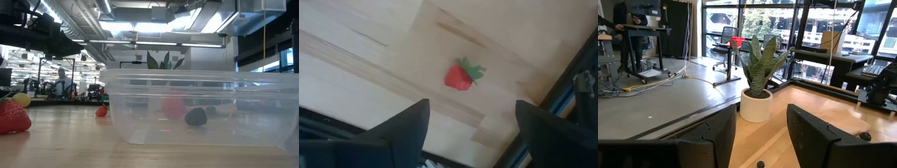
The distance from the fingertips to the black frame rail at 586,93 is 6 inches.
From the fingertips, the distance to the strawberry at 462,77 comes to 3 inches.
